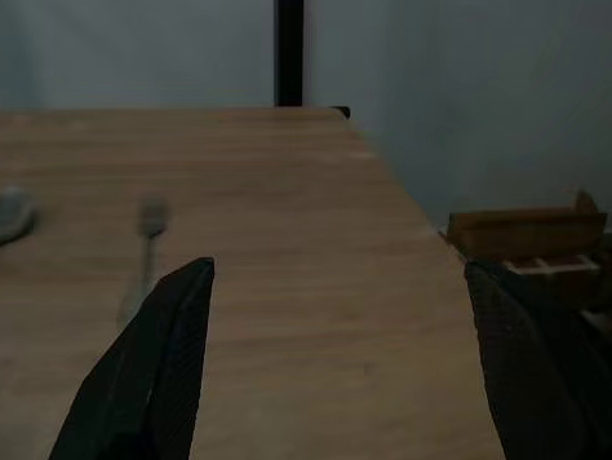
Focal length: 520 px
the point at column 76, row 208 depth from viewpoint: 43.6cm
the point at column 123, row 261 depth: 37.5cm
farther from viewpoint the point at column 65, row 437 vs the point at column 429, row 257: the point at column 429, row 257
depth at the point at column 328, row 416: 27.0cm
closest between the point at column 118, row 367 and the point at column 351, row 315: the point at column 118, row 367
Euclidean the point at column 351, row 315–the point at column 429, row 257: 9.4cm
